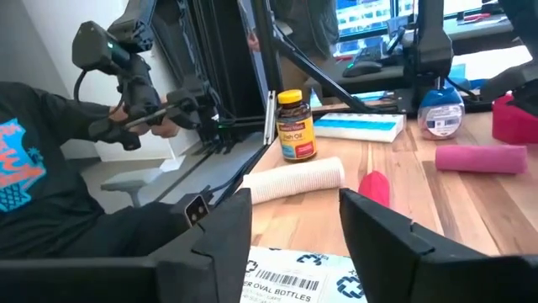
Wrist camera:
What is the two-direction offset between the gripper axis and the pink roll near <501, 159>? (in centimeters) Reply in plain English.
The in-plane displacement from the gripper axis to the pink roll near <501, 159> amounts to 30.7 centimeters to the right and 8.7 centimeters down.
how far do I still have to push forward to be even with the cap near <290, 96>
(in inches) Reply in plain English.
Depth-wise, along the approach, the cap near <290, 96> lies in front of the fingers by 16.7 inches.
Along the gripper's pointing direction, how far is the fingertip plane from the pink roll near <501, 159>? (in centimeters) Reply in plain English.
Counting only the direction the gripper points, the pink roll near <501, 159> is ahead of the jaw tips by 25.4 centimeters.
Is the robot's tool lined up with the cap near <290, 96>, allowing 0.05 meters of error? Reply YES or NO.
YES
